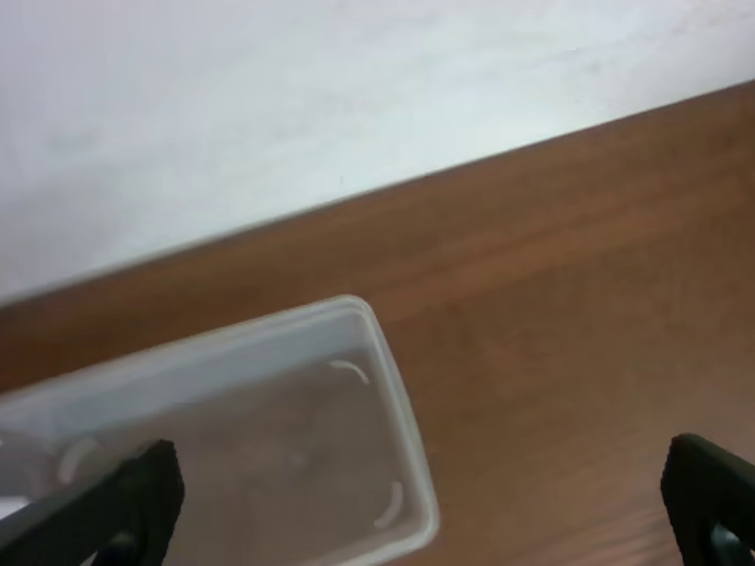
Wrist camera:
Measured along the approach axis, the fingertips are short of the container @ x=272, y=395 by 30 cm.
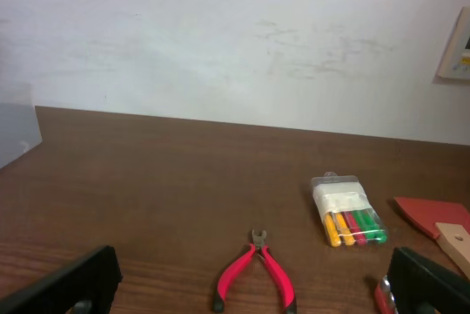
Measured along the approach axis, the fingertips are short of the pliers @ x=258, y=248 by 17 cm.
